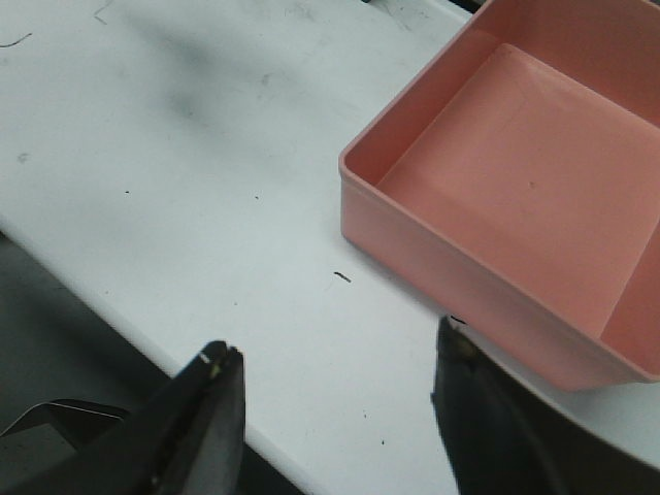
Question: Is the gripper currently to the right of the pink bin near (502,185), so that it must move left?
Answer: no

Question: Estimate how much forward motion is left before the fingertips come level with the pink bin.
Answer: 34.9 cm

